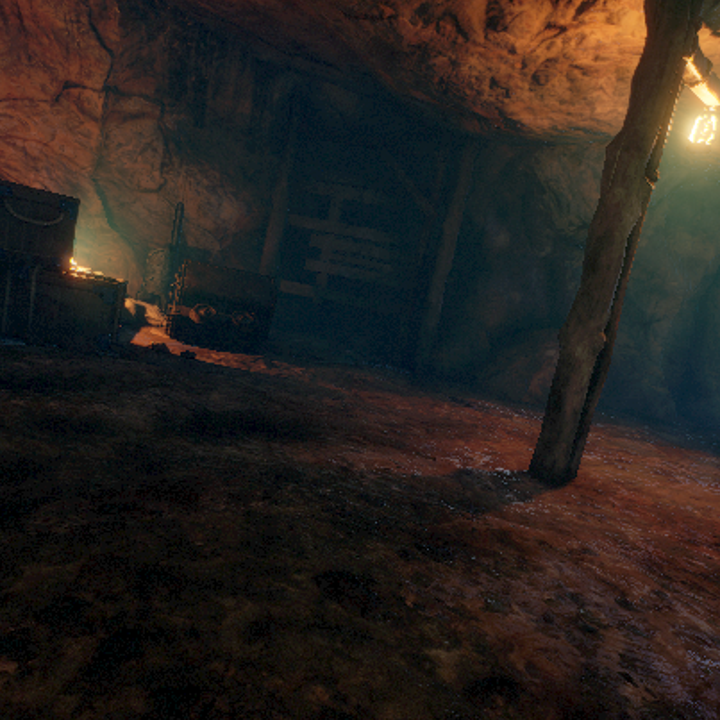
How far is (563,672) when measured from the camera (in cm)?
221

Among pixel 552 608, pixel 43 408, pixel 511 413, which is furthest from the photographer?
pixel 511 413

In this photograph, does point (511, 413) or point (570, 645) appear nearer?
point (570, 645)

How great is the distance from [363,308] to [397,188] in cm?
240

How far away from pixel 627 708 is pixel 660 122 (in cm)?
464

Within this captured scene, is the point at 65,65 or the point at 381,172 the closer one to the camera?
the point at 65,65

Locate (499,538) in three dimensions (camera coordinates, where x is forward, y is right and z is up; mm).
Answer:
(3433, 846, -1086)

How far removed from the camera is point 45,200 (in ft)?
22.1

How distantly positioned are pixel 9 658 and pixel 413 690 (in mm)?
1280

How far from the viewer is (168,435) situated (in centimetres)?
437

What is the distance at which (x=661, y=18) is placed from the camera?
191 inches

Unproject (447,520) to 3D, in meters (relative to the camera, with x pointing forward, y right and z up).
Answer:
(3.53, 0.55, -1.00)

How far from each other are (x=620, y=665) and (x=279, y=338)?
912 centimetres

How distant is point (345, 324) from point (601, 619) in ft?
33.8

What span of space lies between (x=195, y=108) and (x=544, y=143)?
674cm

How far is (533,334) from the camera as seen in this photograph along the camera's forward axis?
11297 millimetres

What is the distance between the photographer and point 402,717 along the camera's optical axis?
5.98ft

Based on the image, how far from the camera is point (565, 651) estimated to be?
238cm

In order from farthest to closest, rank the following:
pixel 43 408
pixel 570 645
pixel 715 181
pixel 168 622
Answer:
pixel 715 181 → pixel 43 408 → pixel 570 645 → pixel 168 622

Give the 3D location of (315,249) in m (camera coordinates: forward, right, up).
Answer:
(13.32, -1.03, 2.55)

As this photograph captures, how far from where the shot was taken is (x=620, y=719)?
2029 millimetres

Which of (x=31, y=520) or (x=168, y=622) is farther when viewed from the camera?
(x=31, y=520)

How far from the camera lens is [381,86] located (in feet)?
32.1
